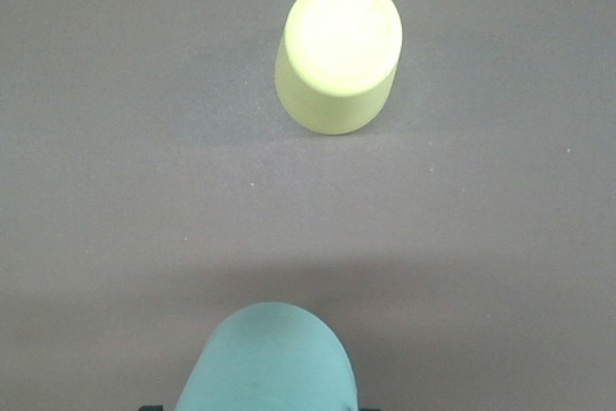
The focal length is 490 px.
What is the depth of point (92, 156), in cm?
32.4
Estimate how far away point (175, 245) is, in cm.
33.0
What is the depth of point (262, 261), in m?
0.330
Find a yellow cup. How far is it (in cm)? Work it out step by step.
Pixel: (340, 51)
Endpoints: (282, 38), (394, 70)
Size in the image = √((394 − 282)² + (70 − 38)²) = 116 px
Actual size ≈ 5.7 cm
Distance from the camera = focal length × actual size ÷ size in the image = 490 × 5.7 ÷ 116 = 24.1 cm
